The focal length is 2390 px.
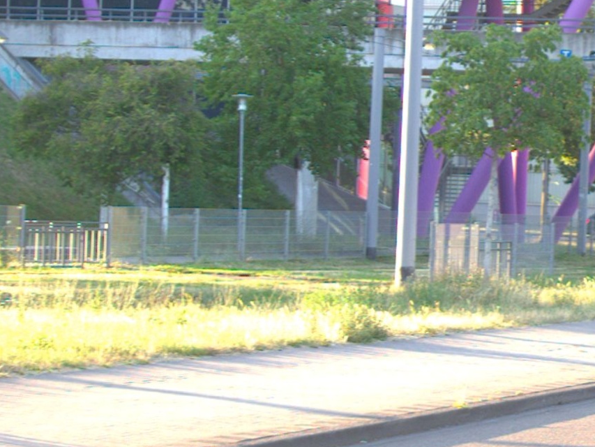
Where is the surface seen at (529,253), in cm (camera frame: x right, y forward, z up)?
(437, 4494, -55)

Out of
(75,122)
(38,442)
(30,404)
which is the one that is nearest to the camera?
(38,442)

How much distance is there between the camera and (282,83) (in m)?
66.7

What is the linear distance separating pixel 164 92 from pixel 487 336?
113 feet

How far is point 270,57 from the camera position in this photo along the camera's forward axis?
216 ft

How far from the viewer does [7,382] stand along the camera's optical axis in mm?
17806

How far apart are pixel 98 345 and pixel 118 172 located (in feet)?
136

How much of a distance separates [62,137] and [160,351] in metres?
45.6

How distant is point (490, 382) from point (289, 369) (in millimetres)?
1745

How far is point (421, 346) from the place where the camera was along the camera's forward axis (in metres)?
24.3

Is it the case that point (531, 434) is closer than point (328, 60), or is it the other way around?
point (531, 434)

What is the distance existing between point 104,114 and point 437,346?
4218 centimetres

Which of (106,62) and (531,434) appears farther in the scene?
(106,62)

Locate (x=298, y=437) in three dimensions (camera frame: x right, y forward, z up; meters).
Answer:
(0.01, 15.75, -1.40)

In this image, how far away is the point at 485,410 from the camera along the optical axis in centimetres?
1876

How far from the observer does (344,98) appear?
64.7m

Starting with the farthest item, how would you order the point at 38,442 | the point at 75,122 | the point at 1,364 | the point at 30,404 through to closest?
the point at 75,122
the point at 1,364
the point at 30,404
the point at 38,442

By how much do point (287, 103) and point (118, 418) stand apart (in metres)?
50.7

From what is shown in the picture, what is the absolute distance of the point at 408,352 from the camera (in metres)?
23.2

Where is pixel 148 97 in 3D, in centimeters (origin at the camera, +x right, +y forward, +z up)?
(-374, 6045, 316)

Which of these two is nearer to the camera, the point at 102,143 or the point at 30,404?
the point at 30,404

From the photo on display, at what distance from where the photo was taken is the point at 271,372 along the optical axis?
19905 mm

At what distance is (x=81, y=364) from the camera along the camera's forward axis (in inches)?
764
